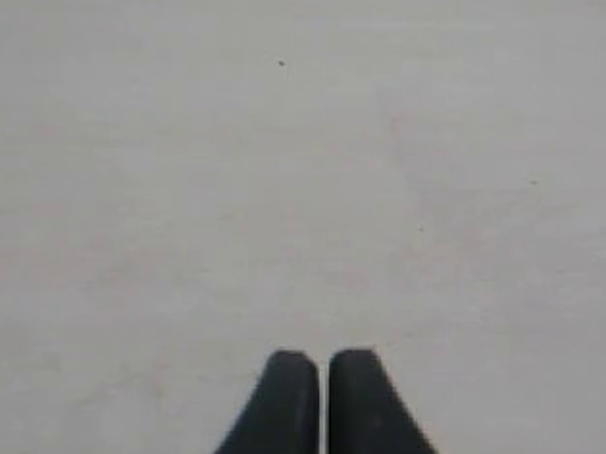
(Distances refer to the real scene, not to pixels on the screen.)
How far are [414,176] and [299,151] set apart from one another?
0.198 ft

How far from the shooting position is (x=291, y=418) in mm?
99

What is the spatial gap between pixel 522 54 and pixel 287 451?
1.720 feet

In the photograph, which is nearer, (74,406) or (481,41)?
(74,406)

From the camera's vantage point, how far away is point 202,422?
0.346 m

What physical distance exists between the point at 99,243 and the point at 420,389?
0.501ft

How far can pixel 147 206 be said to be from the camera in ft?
1.442

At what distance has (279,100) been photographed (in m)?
0.518

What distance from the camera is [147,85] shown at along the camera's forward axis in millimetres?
519

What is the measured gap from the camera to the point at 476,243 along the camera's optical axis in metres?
0.436

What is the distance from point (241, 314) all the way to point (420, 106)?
0.632 ft

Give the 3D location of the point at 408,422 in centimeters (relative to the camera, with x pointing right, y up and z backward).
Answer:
(1.1, -1.9, -9.6)

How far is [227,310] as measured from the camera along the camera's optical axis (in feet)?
1.283

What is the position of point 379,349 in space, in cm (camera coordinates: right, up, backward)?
(3.1, -4.8, -38.0)

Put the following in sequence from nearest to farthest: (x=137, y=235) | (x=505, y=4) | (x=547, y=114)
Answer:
(x=137, y=235) < (x=547, y=114) < (x=505, y=4)

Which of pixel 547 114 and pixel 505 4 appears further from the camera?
pixel 505 4

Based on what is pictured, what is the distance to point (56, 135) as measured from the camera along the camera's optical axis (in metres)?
0.476

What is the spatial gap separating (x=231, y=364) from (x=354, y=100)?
0.672ft

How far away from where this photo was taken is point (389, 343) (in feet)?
1.258

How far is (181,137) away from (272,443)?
0.401m

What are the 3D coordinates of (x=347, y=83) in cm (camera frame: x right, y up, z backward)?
(2.5, 8.2, -53.8)

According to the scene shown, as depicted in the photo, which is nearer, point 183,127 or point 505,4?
point 183,127

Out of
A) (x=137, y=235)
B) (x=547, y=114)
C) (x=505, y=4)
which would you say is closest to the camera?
(x=137, y=235)
